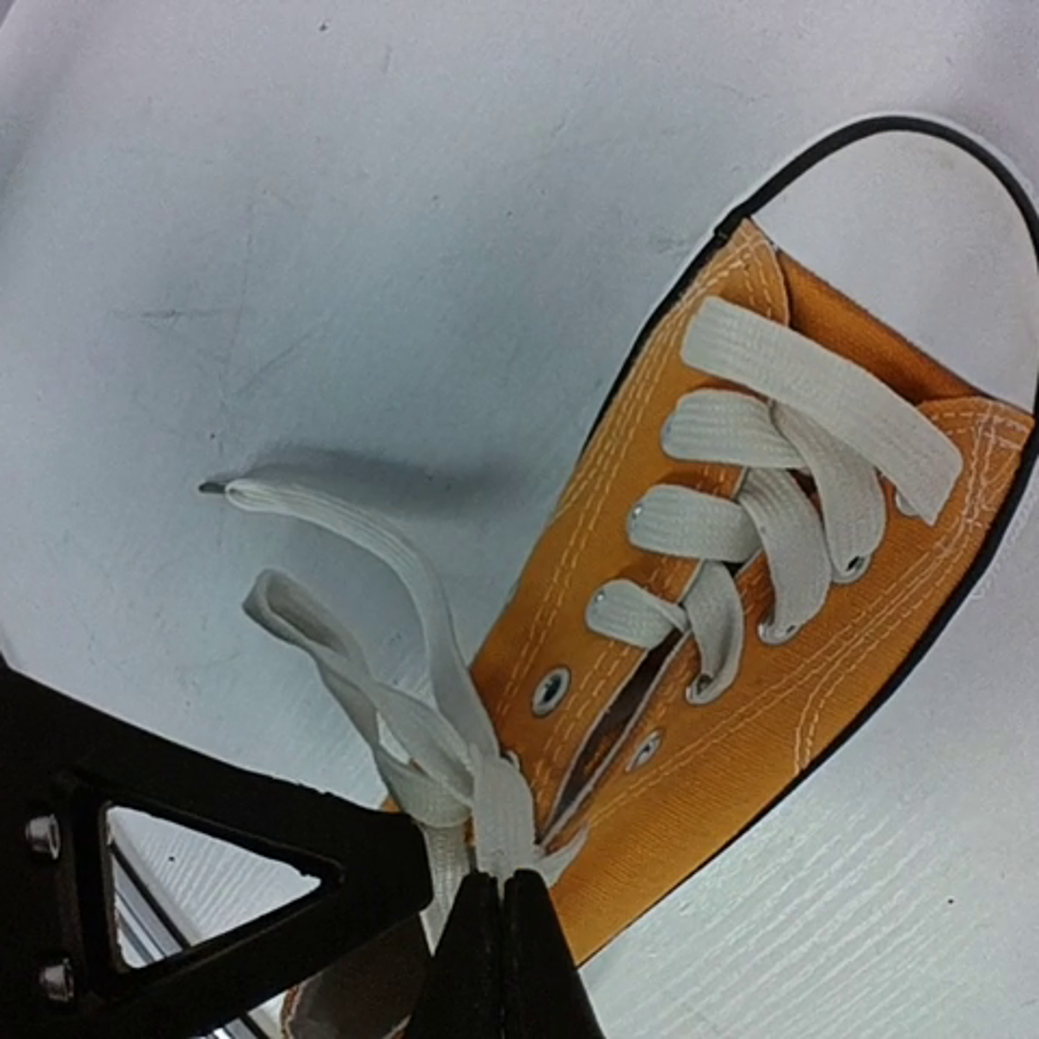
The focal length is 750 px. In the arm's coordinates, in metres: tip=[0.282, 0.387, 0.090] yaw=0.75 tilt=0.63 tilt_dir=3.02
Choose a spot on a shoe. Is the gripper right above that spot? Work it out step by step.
Shoe: pixel (812, 459)
Spot straight below the gripper: (594, 818)
Offset right in the picture ≈ 0.035 m
Offset up in the picture ≈ 0.060 m
Picture right, in the arm's axes = (cos(yaw), sin(yaw)) = (cos(0.75), sin(0.75)) = (0.732, 0.682)
Picture up, in the arm's axes = (-sin(yaw), cos(yaw)) = (-0.682, 0.732)
Move = offset right · picture right + offset up · picture up = 0.035 · (0.732, 0.682) + 0.060 · (-0.682, 0.732) = (-0.015, 0.068) m
New position = tip + move = (0.282, 0.387) + (-0.015, 0.068) = (0.267, 0.455) m
Length of the move = √((-0.015)² + 0.068²) = 0.070 m
Lined up (within 0.02 m)? 0.070 ≥ 0.02, so no
